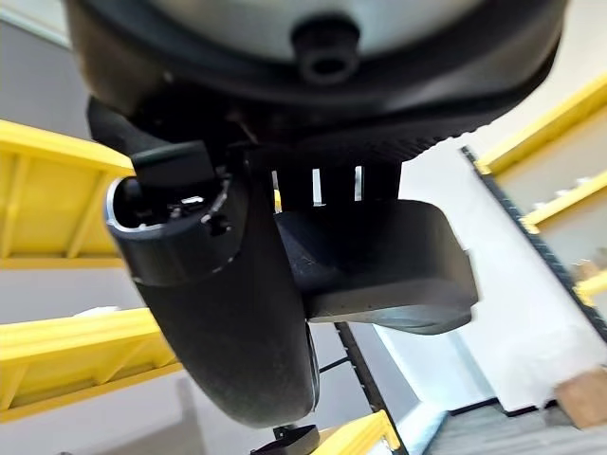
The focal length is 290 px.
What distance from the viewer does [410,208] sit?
0.10m

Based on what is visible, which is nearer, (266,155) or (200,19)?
(200,19)

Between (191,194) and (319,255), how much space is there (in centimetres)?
5.0

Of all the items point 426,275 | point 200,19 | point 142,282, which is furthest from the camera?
point 426,275

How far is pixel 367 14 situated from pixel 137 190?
59mm

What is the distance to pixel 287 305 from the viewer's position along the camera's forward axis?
0.260 ft

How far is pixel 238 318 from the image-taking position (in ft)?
0.24

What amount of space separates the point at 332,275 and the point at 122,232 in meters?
0.06

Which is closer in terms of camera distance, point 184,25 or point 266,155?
point 184,25

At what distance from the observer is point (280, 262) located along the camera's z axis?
3.04 inches

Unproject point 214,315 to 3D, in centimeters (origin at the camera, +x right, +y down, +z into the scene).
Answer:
(-2.2, 2.0, 7.0)

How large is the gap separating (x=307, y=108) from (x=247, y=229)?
3.0 centimetres

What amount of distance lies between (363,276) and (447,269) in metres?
0.03

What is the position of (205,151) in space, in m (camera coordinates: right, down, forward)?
(-0.021, -0.018, 0.061)

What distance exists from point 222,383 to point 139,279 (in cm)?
3.9

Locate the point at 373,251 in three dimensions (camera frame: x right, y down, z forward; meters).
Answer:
(0.024, 0.005, 0.099)

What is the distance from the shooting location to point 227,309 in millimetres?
70

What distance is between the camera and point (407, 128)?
0.06 meters

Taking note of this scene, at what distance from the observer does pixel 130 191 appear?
0.07 m

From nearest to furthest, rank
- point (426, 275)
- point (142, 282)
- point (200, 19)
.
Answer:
1. point (200, 19)
2. point (142, 282)
3. point (426, 275)

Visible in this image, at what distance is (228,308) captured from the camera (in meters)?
0.07

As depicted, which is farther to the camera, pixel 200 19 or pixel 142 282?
pixel 142 282

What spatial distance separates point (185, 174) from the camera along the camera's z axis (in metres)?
0.07
